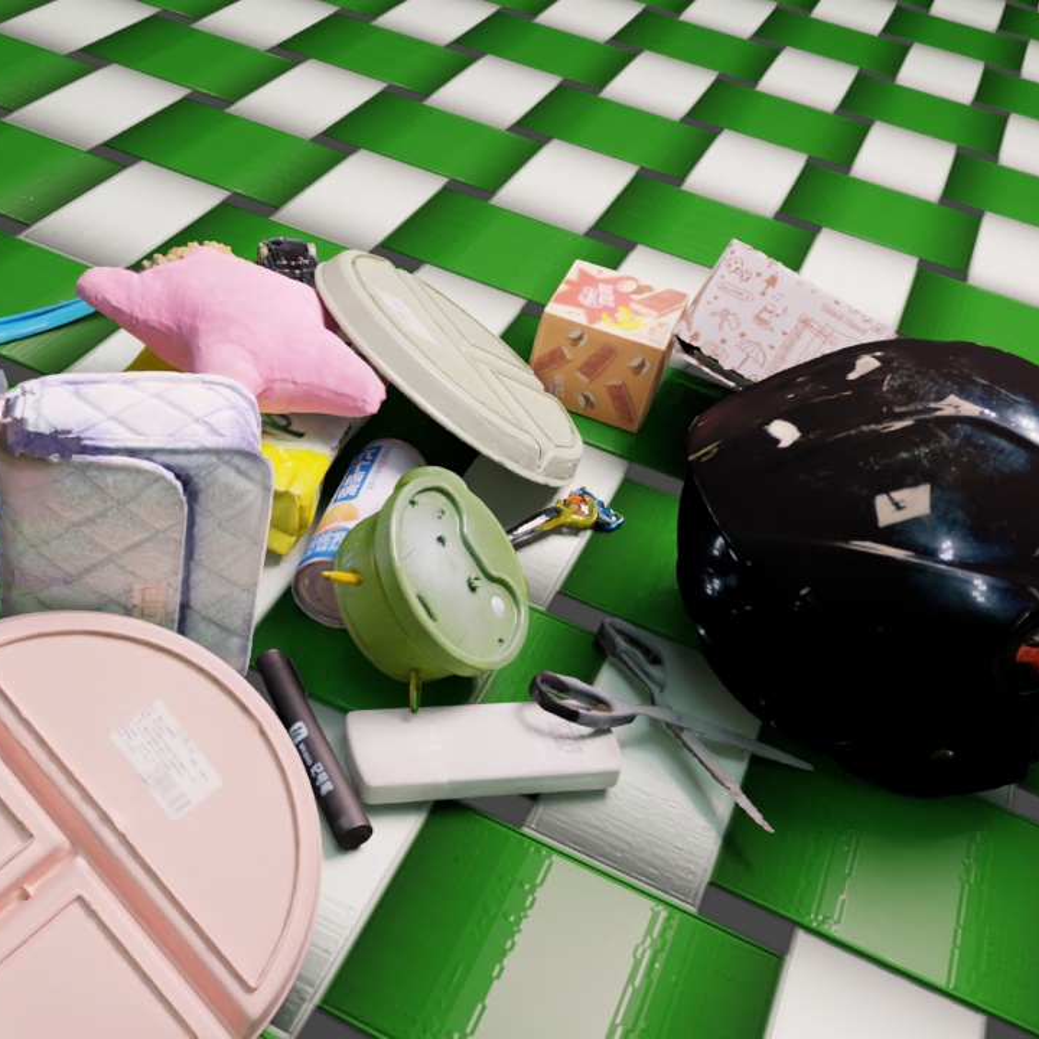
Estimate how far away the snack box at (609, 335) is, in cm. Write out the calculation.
Endpoints: (625, 273), (580, 415)
Real size ≈ 11.4 cm
Size in the image = √((625 - 580)² + (415 - 273)²) = 149 px
Focal length ≈ 1320 px
Depth = focal length × real size / size in the image = 1320 × 11.4 / 149 = 101.0 cm
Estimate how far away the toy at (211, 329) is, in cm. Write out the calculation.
Endpoints: (90, 268), (377, 411)
Real size ≈ 20.3 cm
Size in the image = √((377 - 90)² + (411 - 268)²) = 321 px
Depth = focal length × real size / size in the image = 1320 × 20.3 / 321 = 83.5 cm
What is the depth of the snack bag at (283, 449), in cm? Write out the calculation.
Endpoints: (126, 366), (343, 443)
Real size ≈ 15.6 cm
Size in the image = √((343 - 126)² + (443 - 366)²) = 230 px
Depth = focal length × real size / size in the image = 1320 × 15.6 / 230 = 89.5 cm
